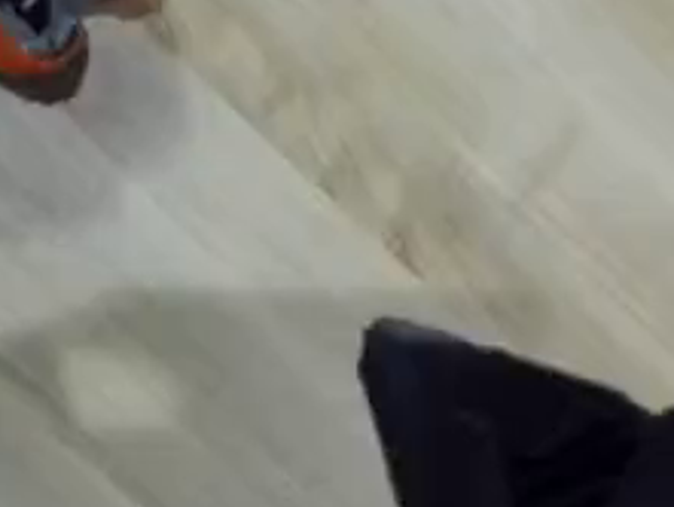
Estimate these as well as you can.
1. Does the point at x=166, y=322 lie beyond 9 inches of the camera? Yes or no?
Yes
2. Less than 40 inches from the camera: is that where the point at x=324, y=364 is? Yes or no?
Yes
3. Calculate the distance from the point at x=208, y=221 to the point at x=425, y=87. Report lengths in inches.
Approximately 3.9 inches
4. how far away is the point at x=25, y=361 from the camera in this shot
Report lengths in inches.
Approximately 16.1 inches
5. I want to know how far the point at x=86, y=29 is from the camera. Report lengths in inches.
Approximately 16.4 inches
6. Range to the point at x=574, y=276, in inches?
Approximately 18.1 inches
7. Camera distance of the point at x=425, y=87, in inches?
Approximately 17.6 inches
